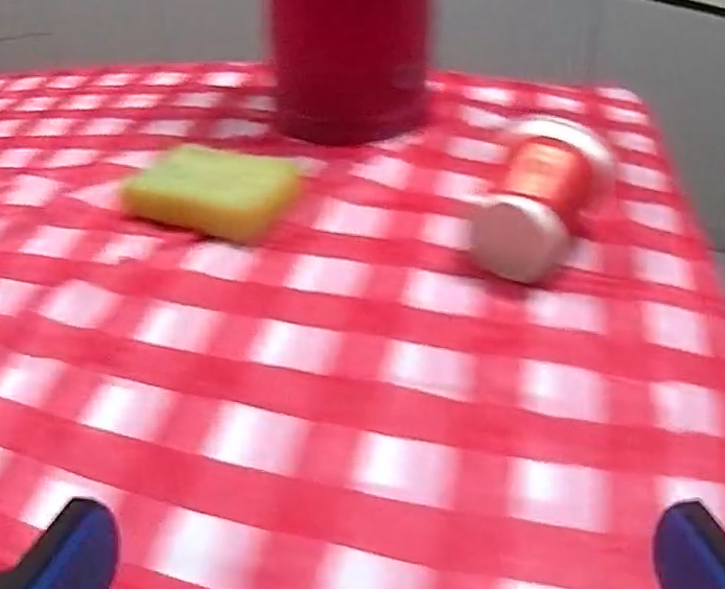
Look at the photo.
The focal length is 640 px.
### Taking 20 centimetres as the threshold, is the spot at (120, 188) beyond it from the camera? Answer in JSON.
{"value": true}

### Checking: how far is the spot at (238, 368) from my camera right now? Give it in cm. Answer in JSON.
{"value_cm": 29.2}

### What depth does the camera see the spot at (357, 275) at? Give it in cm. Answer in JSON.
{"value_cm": 34.4}

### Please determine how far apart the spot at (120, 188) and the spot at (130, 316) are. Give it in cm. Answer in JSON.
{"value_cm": 11.0}

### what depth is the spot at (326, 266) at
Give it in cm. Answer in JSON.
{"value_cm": 34.9}

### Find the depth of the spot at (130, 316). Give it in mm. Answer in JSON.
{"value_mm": 321}

